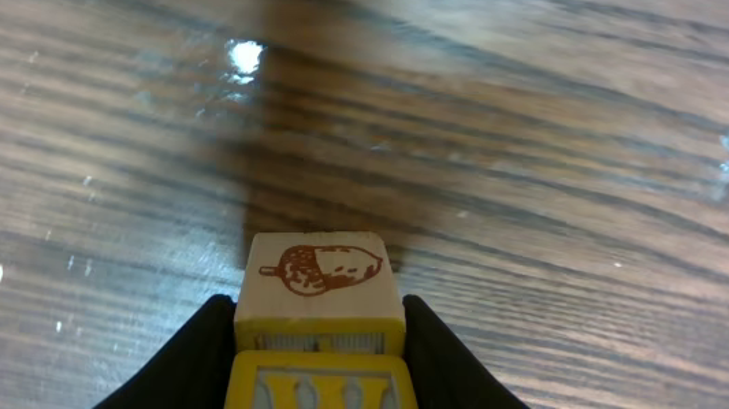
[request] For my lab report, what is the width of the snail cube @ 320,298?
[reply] 1 in
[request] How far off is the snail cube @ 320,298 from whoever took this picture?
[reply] 3 in
